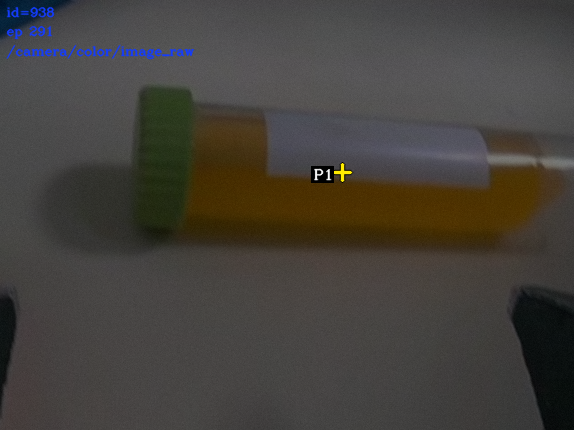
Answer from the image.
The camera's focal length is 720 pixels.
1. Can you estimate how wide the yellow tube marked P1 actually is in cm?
2.8
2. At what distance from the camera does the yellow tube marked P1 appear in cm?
16.8
